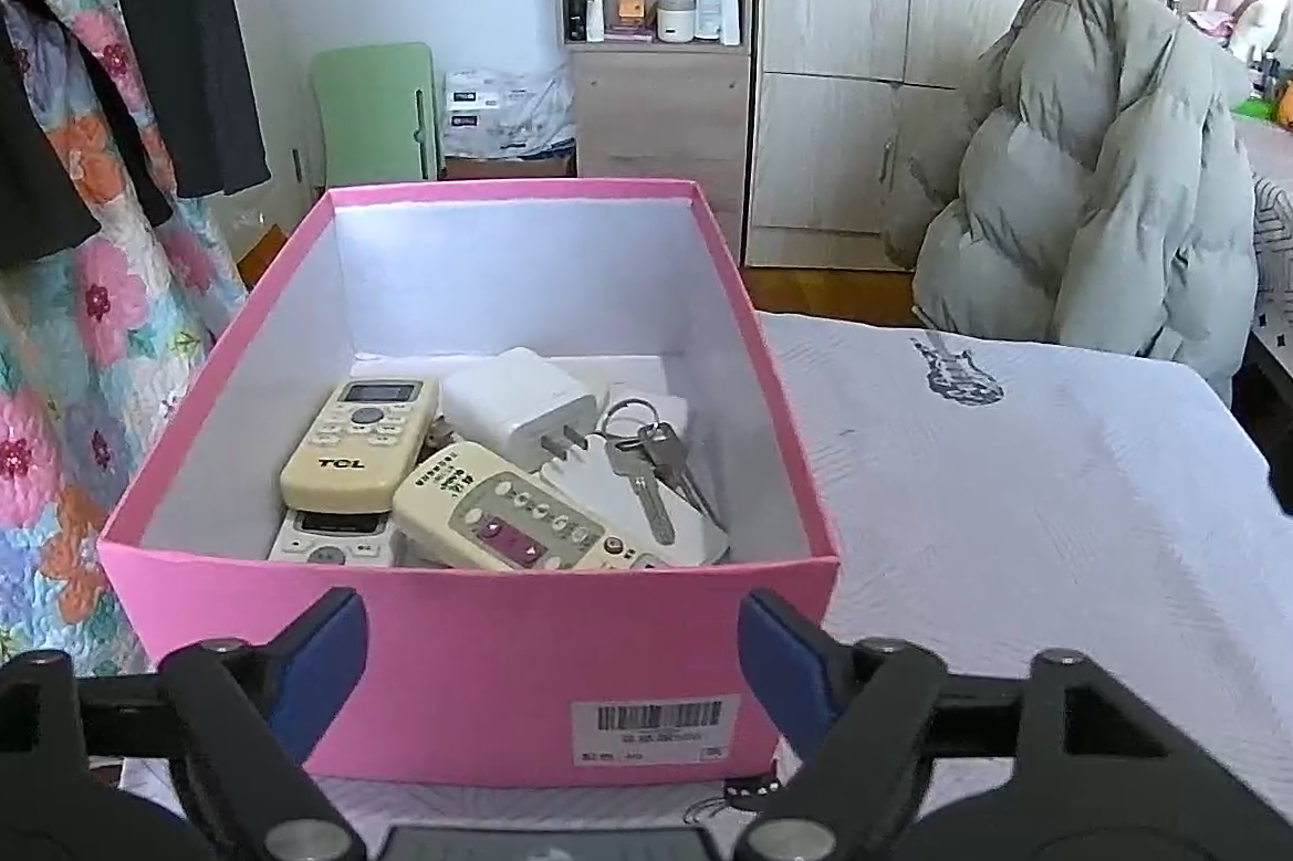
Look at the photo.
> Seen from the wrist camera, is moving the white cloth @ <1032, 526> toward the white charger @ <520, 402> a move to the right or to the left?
Left.
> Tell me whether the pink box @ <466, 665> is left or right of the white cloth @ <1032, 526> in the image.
Left.
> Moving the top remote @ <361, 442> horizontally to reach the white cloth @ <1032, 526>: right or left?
Right.
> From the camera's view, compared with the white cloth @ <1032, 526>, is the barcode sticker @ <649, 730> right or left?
Left.
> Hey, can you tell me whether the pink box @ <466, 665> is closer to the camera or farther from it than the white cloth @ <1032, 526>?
Closer.
